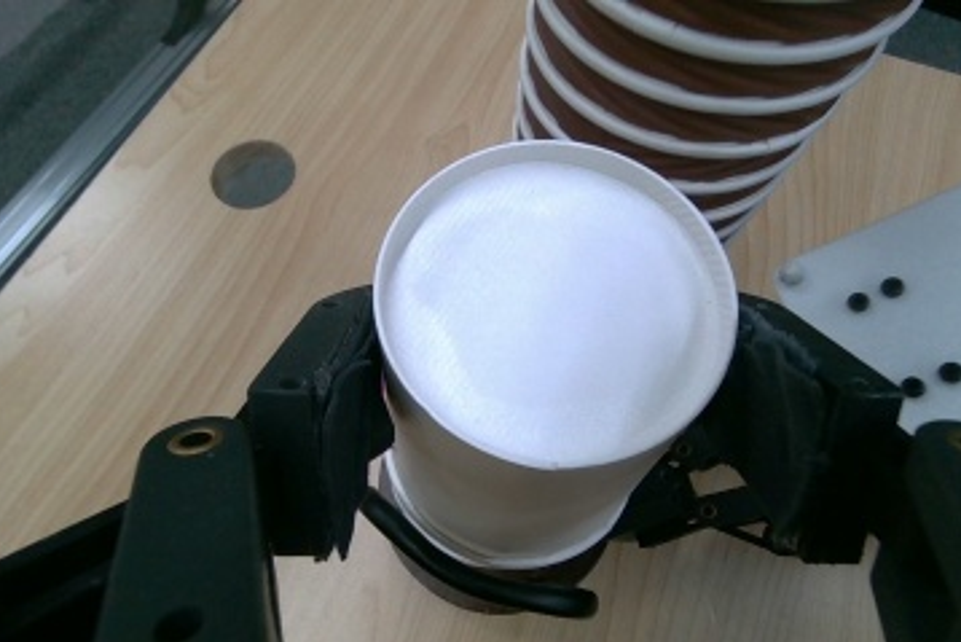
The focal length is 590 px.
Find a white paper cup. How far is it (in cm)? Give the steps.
Location: (557, 288)
Edges: (389, 364), (732, 341)
Size in pixels = √((732 − 389)² + (364 − 341)²) = 344 px
Real size ≈ 5.2 cm
Distance from the camera = focal length × real size ÷ size in pixels = 590 × 5.2 ÷ 344 = 8.9 cm
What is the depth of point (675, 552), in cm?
26.2
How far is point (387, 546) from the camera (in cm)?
26.2
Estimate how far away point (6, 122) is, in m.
1.167
